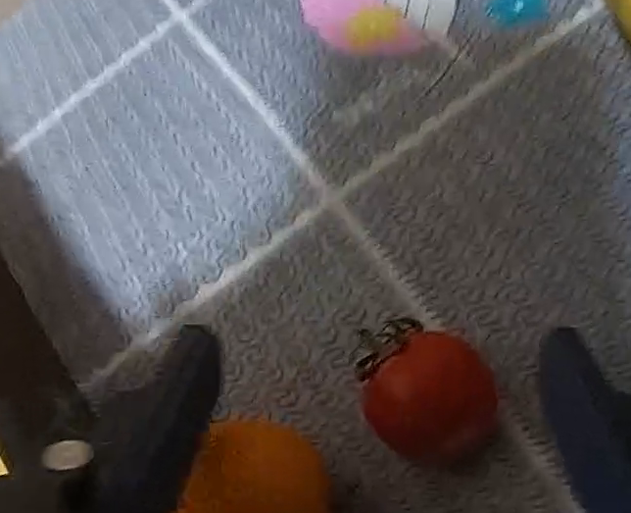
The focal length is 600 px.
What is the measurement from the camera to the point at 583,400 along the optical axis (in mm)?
87

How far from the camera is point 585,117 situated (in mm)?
151

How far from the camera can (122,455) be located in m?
0.08

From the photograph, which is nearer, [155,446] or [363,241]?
[155,446]

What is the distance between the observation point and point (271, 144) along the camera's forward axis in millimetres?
180

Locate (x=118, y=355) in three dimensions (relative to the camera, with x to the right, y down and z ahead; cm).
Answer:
(-5.9, 3.0, 17.1)

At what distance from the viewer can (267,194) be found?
17.5 centimetres

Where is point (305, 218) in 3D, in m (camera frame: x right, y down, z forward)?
(-0.003, -0.011, 0.168)

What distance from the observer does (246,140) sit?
0.604 feet

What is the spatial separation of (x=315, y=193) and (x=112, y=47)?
11.7 centimetres

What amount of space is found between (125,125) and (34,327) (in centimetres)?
7.7

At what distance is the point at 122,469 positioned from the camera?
0.08m

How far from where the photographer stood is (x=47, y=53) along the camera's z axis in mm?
235

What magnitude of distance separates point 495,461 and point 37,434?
105mm

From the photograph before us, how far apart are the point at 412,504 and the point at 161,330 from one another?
0.08 meters

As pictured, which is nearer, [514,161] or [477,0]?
[514,161]

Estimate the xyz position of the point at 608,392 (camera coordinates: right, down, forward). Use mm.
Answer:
(45, 22, 84)

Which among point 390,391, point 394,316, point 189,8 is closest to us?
point 390,391

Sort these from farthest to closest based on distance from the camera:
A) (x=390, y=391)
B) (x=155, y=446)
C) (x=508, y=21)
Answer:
(x=508, y=21) → (x=390, y=391) → (x=155, y=446)

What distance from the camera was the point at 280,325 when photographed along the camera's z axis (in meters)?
0.16

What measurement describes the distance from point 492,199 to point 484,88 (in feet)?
0.12

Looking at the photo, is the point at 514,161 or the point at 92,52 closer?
the point at 514,161

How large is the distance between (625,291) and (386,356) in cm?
6.2
